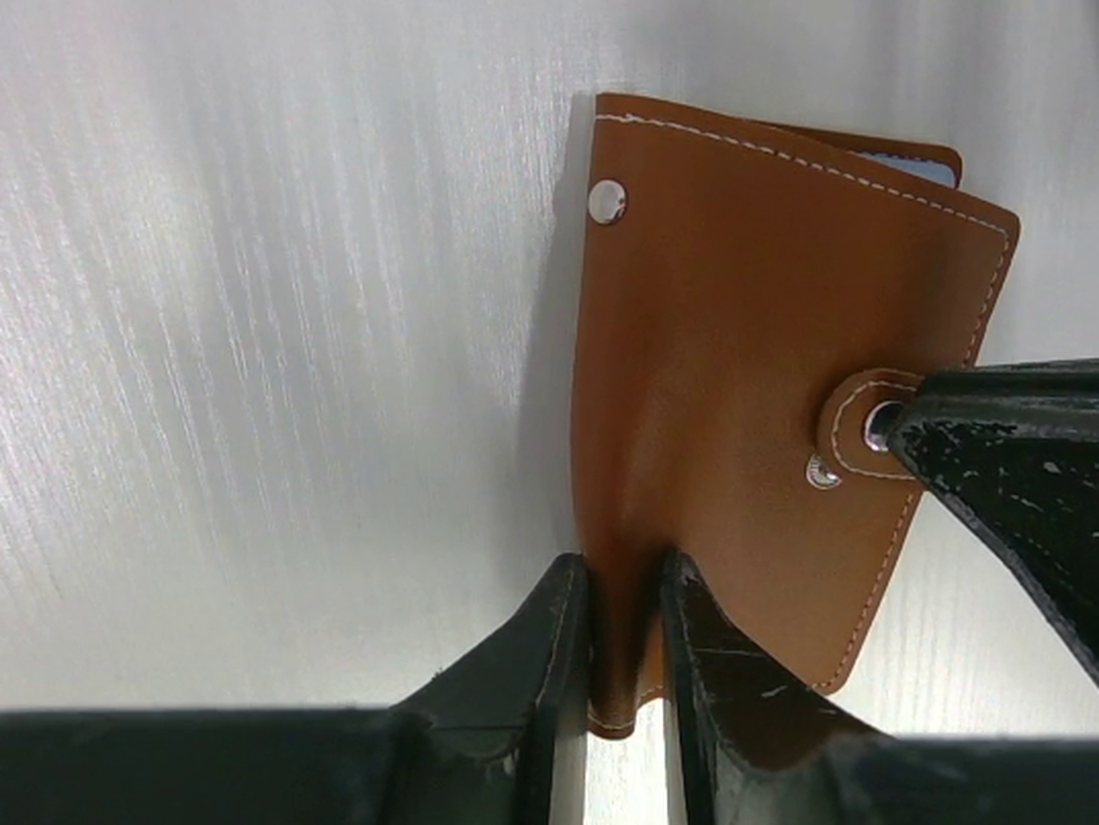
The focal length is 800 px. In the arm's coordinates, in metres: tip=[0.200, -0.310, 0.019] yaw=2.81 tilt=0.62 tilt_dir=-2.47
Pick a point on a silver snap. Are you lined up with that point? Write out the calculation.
Silver snap: at (606, 199)
Where the gripper would land if it went straight down: (625, 575)
Offset right in the image ~ -0.003 m
Offset up in the image ~ 0.067 m
Image right, in the arm's axes = (cos(yaw), sin(yaw)) = (cos(2.81), sin(2.81)) = (-0.946, 0.326)
Image up, in the arm's axes = (-sin(yaw), cos(yaw)) = (-0.326, -0.946)
Move = offset right * image right + offset up * image up = -0.003 * (-0.946, 0.326) + 0.067 * (-0.326, -0.946) = (-0.019, -0.064) m
New position = tip + move = (0.200, -0.310) + (-0.019, -0.064) = (0.181, -0.374) m
Length of the move = sqrt((-0.019)**2 + (-0.064)**2) = 0.067 m
Lined up (within 0.02 m)? 0.067 >= 0.02, so no
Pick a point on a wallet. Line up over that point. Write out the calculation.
Wallet: at (784, 275)
Where the gripper would land if it went straight down: (625, 575)
Offset right in the image ~ 0.027 m
Offset up in the image ~ 0.054 m
Image right, in the arm's axes = (cos(yaw), sin(yaw)) = (cos(2.81), sin(2.81)) = (-0.946, 0.326)
Image up, in the arm's axes = (-sin(yaw), cos(yaw)) = (-0.326, -0.946)
Move = offset right * image right + offset up * image up = 0.027 * (-0.946, 0.326) + 0.054 * (-0.326, -0.946) = (-0.043, -0.042) m
New position = tip + move = (0.200, -0.310) + (-0.043, -0.042) = (0.157, -0.352) m
Length of the move = sqrt((-0.043)**2 + (-0.042)**2) = 0.060 m
Lined up already (within 0.02 m)? 0.060 >= 0.02, so no
